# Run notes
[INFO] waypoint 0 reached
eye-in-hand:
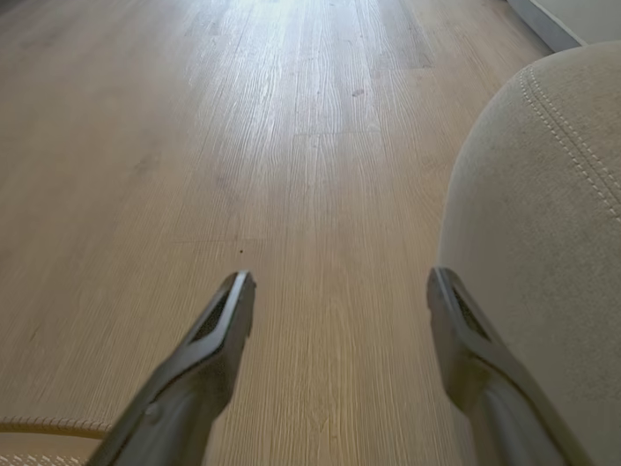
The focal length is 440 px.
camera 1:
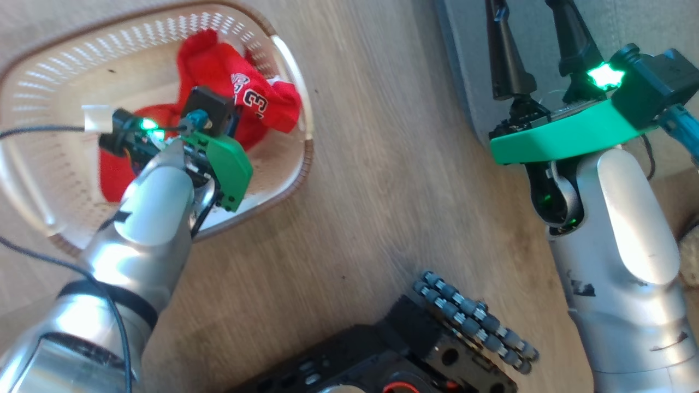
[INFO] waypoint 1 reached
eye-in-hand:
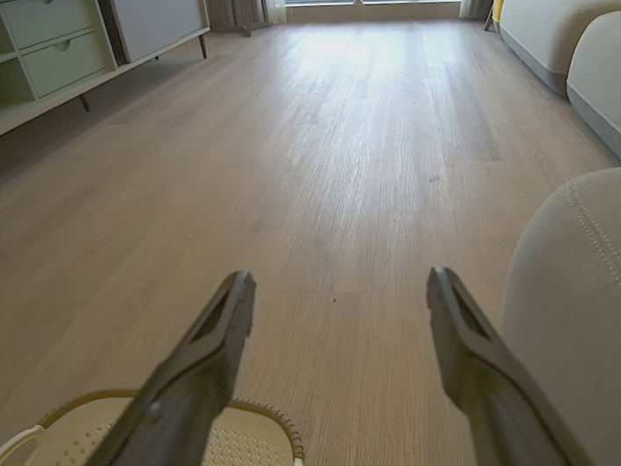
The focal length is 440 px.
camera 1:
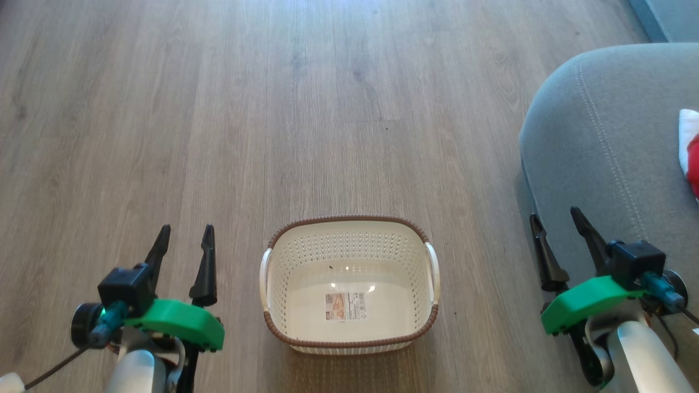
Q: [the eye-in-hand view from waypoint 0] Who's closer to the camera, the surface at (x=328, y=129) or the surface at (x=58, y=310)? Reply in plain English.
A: Between the surface at (x=328, y=129) and the surface at (x=58, y=310), the one closer to the camera is the surface at (x=58, y=310).
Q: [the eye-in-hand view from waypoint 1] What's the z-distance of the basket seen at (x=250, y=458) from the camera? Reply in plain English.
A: The distance from the camera to the basket seen at (x=250, y=458) is 47.4 cm.
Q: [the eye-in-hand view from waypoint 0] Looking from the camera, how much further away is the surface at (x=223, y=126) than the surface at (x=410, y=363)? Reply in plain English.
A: Along the depth axis, the surface at (x=223, y=126) lies beyond the surface at (x=410, y=363) by 43.0 cm.
